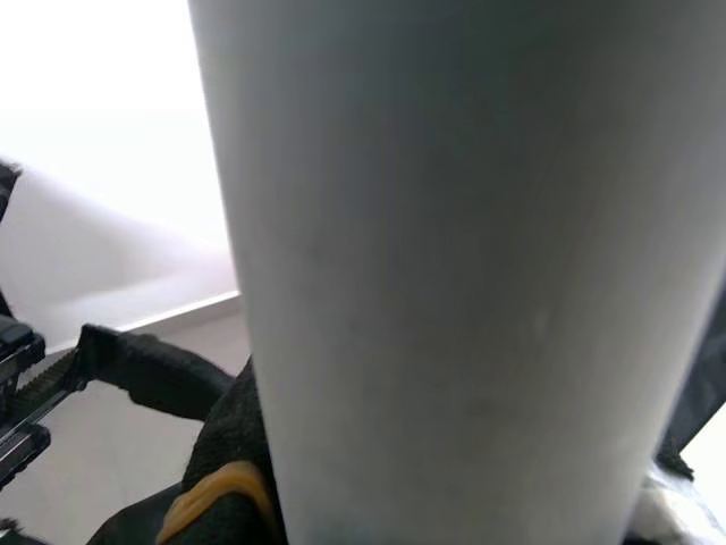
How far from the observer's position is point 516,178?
1.64 inches

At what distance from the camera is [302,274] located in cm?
5.3

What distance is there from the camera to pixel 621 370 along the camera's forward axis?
5.2 cm

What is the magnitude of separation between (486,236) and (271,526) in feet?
0.163

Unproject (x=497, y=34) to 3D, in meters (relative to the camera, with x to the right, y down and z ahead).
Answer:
(0.011, -0.019, 0.038)

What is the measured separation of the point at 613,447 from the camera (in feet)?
0.186

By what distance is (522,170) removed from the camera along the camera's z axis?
42 millimetres

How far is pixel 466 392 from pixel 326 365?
0.017 meters

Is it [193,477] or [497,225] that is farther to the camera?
[193,477]

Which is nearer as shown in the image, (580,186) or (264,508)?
(580,186)

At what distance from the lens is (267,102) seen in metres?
0.048

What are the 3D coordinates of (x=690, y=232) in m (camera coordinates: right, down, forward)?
(0.033, -0.004, 0.047)

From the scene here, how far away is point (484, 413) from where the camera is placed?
51mm

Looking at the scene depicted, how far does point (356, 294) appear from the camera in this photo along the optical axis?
50mm

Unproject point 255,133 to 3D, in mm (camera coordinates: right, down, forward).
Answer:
(-12, -15, 51)

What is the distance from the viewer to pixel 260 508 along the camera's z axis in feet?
0.207

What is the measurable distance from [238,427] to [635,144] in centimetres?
6.1

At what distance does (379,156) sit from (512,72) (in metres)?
0.013

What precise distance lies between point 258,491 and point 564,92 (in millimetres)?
61

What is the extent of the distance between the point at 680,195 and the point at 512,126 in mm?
19
